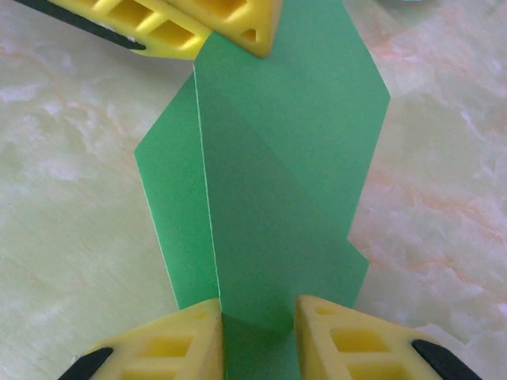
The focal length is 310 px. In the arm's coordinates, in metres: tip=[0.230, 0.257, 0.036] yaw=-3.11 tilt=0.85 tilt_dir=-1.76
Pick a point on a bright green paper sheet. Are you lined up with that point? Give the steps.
Bright green paper sheet: at (264, 160)
Going straight down, the gripper lands at: (261, 311)
Offset right in the image ~ -0.002 m
Offset up in the image ~ 0.043 m
Image right, in the arm's axes = (cos(yaw), sin(yaw)) = (cos(-3.11), sin(-3.11)) = (-1.000, -0.032)
Image up, in the arm's axes = (-sin(yaw), cos(yaw)) = (0.032, -1.000)
Move = offset right * image right + offset up * image up = -0.002 * (-1.000, -0.032) + 0.043 * (0.032, -1.000) = (0.003, -0.043) m
Target = tip + move = (0.230, 0.257) + (0.003, -0.043) = (0.233, 0.214) m
Distance to move = sqrt(0.003**2 + (-0.043)**2) = 0.043 m
Lined up (within 0.02 m)? 0.043 >= 0.02, so no
